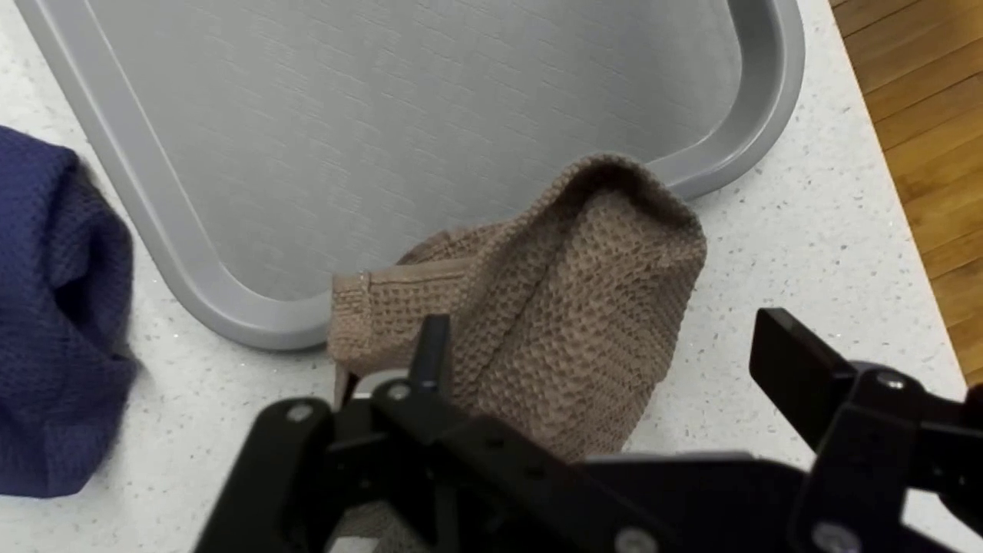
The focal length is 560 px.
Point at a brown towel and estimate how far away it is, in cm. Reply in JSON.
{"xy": [561, 283], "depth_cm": 21.2}
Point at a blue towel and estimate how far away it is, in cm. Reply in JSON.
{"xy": [66, 250], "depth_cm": 23.8}
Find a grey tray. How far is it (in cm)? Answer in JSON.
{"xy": [316, 129], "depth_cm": 26.1}
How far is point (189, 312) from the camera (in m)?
0.284
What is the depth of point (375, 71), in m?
0.255
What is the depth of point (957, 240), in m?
1.154
